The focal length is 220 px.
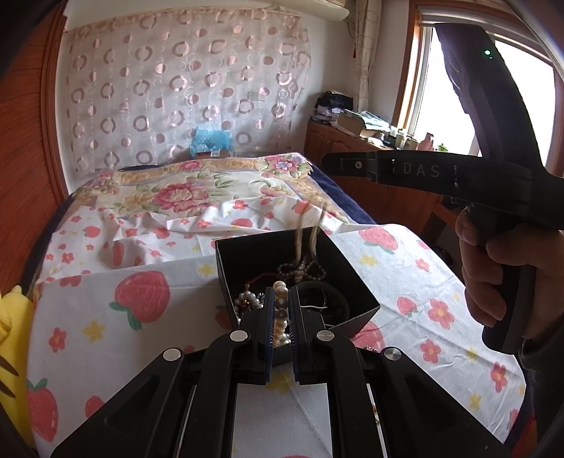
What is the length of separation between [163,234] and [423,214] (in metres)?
1.38

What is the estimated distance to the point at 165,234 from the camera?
0.68 meters

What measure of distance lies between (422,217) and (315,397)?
133.4 cm

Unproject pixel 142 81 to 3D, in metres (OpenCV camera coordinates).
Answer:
(-1.126, -1.276, 1.121)

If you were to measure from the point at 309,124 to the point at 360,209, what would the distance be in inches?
55.57

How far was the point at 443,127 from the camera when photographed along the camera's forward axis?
123.0cm

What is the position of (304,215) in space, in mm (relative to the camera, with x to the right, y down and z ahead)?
(83, -87, 782)

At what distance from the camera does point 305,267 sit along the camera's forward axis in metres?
0.25

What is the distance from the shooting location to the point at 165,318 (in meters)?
0.20

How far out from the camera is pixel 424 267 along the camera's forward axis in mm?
319

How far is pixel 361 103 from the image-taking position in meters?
1.66

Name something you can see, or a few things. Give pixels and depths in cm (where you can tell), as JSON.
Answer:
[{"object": "black box", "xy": [347, 278], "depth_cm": 22.3}, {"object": "bed", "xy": [106, 317], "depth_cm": 17.5}, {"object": "tan cord", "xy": [299, 242]}, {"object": "pearl strand", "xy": [281, 316]}]

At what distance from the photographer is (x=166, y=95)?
131.1 centimetres

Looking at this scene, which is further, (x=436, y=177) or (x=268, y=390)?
(x=268, y=390)

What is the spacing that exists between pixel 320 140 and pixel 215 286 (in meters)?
2.01

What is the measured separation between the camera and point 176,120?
1.50m

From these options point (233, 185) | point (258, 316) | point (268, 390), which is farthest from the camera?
point (233, 185)

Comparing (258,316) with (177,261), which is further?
(177,261)
